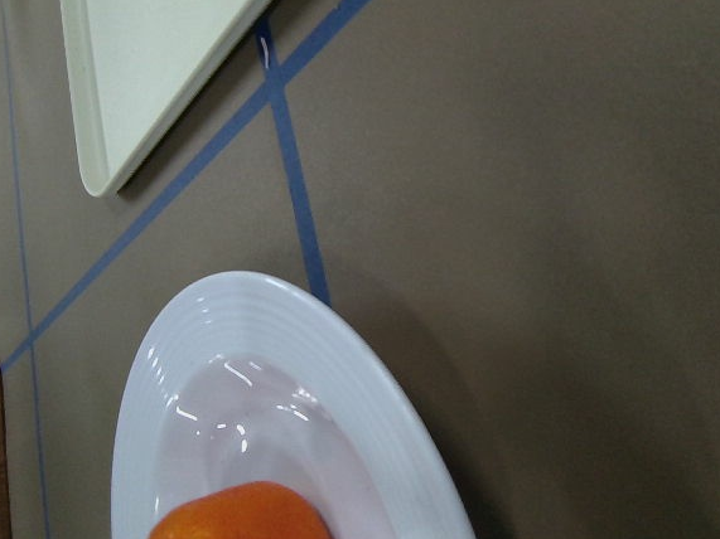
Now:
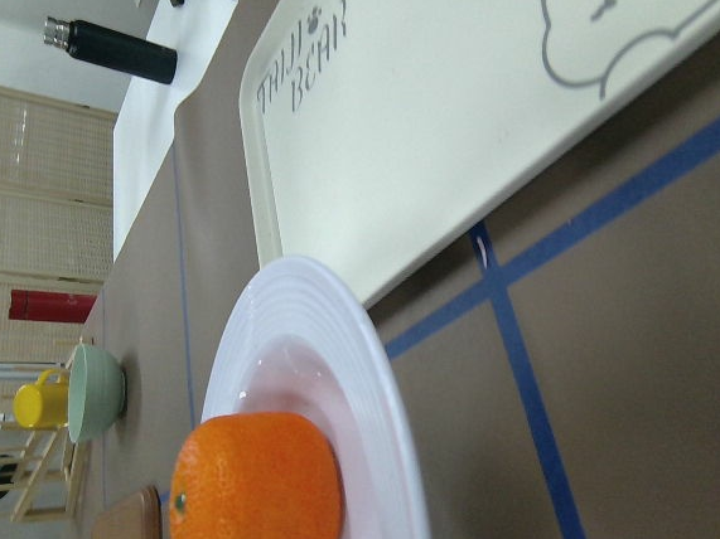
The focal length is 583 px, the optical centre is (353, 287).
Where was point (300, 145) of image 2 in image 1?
out of view
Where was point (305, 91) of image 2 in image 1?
out of view
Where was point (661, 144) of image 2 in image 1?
out of view
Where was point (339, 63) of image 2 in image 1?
out of view
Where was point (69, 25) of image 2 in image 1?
out of view
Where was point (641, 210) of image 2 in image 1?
out of view
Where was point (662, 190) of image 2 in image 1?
out of view
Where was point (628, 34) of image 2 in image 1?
out of view
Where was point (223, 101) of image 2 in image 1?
out of view
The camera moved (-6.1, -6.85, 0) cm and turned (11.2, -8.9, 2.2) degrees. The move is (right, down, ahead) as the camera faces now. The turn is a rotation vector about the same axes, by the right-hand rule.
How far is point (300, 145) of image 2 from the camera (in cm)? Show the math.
Match in image 1: out of view, so can't triangulate
Depth by eye ≈ 44.1 cm
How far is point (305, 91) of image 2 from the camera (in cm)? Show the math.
Match in image 1: out of view, so can't triangulate
Depth by eye ≈ 44.0 cm
